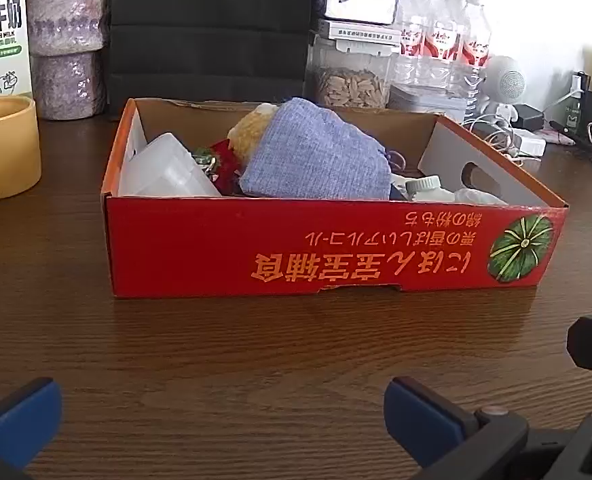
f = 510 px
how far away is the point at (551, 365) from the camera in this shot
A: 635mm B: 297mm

B

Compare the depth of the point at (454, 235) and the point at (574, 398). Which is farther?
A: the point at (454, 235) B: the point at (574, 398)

A

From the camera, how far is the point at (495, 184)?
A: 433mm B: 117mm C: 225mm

A

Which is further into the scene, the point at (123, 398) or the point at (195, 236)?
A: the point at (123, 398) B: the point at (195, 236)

B

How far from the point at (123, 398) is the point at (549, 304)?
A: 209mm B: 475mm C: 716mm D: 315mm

D

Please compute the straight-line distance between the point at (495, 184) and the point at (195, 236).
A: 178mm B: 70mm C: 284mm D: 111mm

C

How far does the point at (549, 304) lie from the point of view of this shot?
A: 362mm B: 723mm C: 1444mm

A

